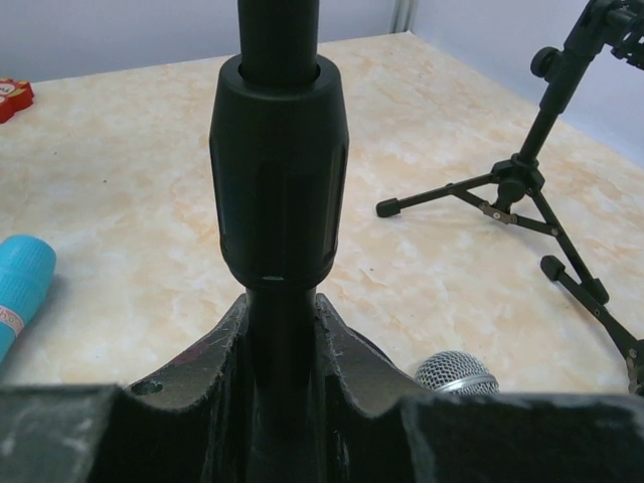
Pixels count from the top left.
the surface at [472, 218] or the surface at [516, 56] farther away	the surface at [516, 56]
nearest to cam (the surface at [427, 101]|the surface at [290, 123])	the surface at [290, 123]
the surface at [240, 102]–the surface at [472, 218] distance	0.388 metres
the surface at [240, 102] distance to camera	0.075 metres
